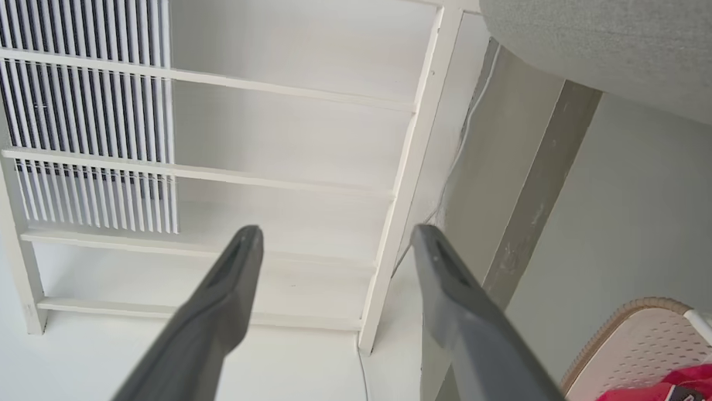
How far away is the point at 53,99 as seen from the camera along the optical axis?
0.70 meters

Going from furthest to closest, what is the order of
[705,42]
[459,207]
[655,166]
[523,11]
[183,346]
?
1. [459,207]
2. [655,166]
3. [523,11]
4. [705,42]
5. [183,346]

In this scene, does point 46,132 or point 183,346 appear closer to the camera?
point 183,346

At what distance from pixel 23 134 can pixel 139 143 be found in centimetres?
24.2

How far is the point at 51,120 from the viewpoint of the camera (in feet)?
2.36

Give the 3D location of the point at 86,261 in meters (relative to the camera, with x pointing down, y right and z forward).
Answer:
(0.167, -0.738, 0.969)

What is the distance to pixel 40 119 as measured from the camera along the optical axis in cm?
71.6

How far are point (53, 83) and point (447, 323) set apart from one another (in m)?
0.90

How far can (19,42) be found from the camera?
0.64 m

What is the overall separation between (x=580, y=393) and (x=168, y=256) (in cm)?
96.2

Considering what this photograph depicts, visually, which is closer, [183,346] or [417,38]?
[183,346]

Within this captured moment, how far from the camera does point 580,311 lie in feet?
2.10

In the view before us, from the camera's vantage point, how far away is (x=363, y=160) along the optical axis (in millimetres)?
1067

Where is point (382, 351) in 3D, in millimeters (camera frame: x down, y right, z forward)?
(414, 72, 1037)

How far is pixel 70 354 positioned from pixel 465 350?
116.5cm

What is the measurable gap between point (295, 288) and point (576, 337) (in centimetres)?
65.8

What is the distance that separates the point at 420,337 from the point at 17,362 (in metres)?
1.06

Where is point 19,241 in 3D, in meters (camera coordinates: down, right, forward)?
(0.093, -0.773, 0.792)

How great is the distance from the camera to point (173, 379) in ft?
0.21

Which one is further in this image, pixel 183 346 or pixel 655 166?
pixel 655 166

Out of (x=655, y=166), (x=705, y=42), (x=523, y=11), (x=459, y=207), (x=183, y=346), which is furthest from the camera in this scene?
(x=459, y=207)

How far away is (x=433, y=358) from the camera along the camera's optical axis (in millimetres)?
988

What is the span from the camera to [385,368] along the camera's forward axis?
102.6 cm
